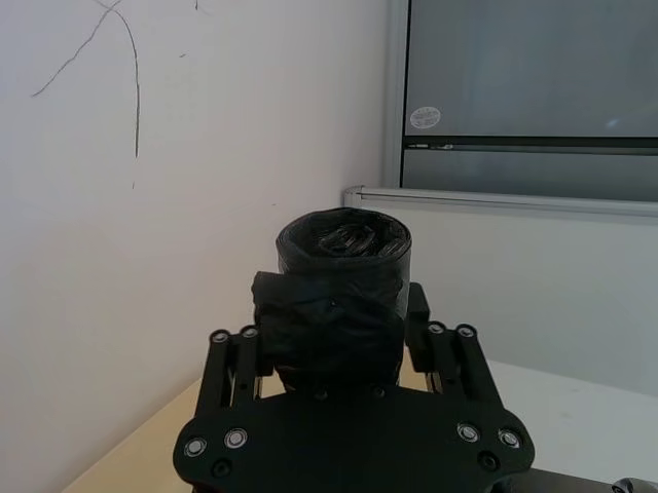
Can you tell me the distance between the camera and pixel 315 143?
58.1 centimetres

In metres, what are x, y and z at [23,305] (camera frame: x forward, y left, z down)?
(0.250, 0.190, 0.036)

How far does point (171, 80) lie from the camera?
1.040ft

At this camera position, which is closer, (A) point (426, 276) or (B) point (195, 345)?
(B) point (195, 345)

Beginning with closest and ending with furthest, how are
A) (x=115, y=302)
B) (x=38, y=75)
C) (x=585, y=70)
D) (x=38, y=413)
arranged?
1. (x=38, y=75)
2. (x=38, y=413)
3. (x=115, y=302)
4. (x=585, y=70)

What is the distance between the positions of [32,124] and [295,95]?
325 mm

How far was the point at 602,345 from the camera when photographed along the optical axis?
0.613 meters

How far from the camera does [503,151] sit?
911 mm

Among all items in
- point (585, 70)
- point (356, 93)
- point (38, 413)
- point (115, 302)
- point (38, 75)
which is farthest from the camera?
point (585, 70)

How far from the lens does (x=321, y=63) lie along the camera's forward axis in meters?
0.552

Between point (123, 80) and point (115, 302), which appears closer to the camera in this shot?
point (123, 80)

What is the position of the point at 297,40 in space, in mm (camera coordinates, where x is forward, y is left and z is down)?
(484, 37, -250)

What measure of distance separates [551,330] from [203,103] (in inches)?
23.78

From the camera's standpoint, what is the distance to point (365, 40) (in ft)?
2.285

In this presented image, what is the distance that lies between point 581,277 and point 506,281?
106 millimetres

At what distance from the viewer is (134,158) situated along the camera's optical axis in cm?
29.9

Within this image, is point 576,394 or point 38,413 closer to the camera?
point 38,413

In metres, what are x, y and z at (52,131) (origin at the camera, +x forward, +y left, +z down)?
(0.241, 0.165, -0.070)

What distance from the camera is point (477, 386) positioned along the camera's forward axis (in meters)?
0.131

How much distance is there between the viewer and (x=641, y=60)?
0.776m

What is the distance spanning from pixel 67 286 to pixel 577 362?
691mm

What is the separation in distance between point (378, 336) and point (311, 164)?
48.2 centimetres

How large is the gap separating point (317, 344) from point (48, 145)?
0.221 meters
